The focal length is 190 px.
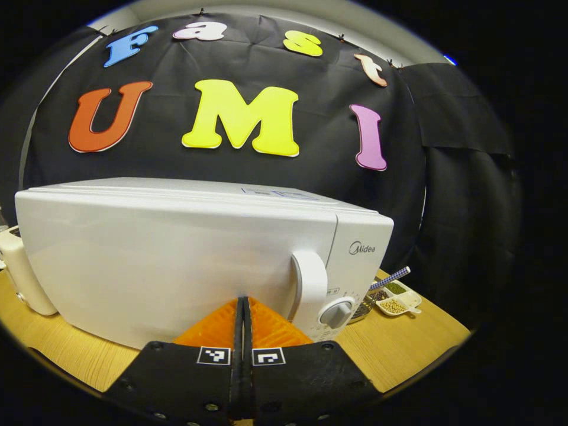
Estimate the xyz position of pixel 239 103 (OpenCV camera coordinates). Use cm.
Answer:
(-11.3, -36.8, 45.9)

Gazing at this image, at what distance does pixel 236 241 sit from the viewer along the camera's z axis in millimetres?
115

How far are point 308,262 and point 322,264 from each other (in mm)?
11

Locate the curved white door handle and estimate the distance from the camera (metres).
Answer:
(308, 283), 0.114 metres

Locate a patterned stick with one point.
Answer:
[391,278]

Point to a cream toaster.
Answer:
(22,275)

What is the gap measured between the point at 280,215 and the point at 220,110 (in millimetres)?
494

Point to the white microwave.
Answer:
[167,254]

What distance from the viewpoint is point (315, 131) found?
21.58 inches

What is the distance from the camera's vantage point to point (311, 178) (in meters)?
0.550

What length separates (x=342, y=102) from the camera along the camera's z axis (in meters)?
0.570

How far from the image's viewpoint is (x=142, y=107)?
352 millimetres

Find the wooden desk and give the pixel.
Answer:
(404, 337)

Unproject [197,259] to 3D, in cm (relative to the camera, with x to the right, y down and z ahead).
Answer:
(-5.5, 3.5, 11.0)

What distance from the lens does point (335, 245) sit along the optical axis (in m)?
0.140

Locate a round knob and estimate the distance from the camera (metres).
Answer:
(337, 312), 0.156 metres

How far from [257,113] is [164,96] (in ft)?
0.959

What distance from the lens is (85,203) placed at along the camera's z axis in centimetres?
7.4

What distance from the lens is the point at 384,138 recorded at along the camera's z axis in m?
0.635

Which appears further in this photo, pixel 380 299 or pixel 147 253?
pixel 380 299

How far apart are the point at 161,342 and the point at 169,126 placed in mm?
549

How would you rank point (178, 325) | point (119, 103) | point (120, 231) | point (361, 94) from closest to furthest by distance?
point (120, 231), point (178, 325), point (119, 103), point (361, 94)

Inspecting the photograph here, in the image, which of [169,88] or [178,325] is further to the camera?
[169,88]
